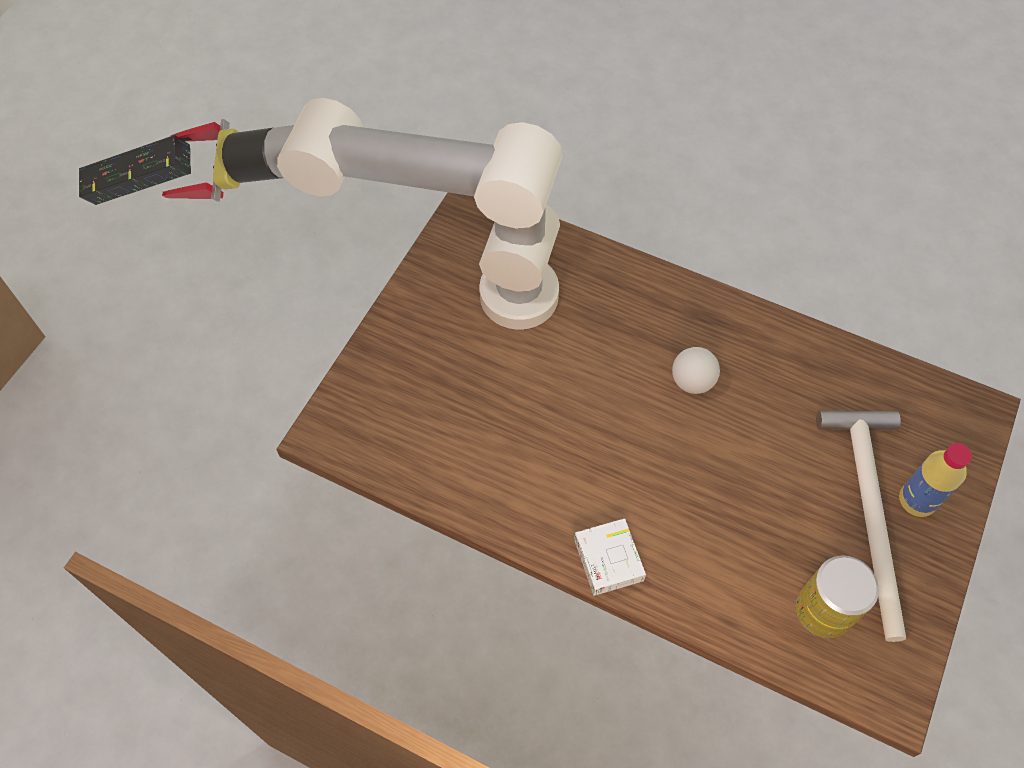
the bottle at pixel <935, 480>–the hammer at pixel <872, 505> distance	0.10 meters.
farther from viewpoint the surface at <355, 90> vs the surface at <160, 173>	The surface at <355, 90>.
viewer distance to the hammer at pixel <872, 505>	1.36 meters.
